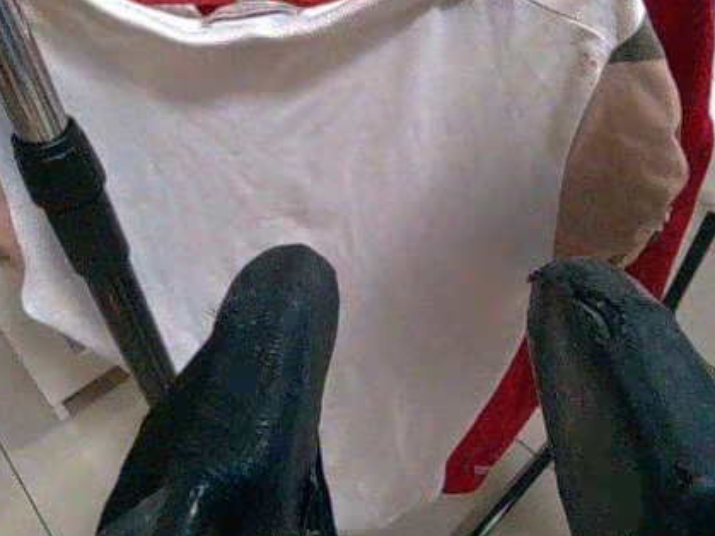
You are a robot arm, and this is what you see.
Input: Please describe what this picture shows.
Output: The picture shows two dark gripper fingers in front of a white garment with a tan sleeve, with red material behind it, a pole on the left, and a light tiled floor below.
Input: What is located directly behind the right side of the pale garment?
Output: Red material is located behind the right side of the pale garment.
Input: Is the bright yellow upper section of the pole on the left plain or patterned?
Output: The upper section of the pole is not bright yellow; it is a shiny silver color.
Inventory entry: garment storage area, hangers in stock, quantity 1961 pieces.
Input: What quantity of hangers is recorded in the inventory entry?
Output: The inventory entry records a quantity of 1961 pieces.
Input: From this vantage point, how far off is the point at column 386, row 28? Use a full sentence.
Output: The camera is separated from the point at column 386, row 28 by 30.0 cm.
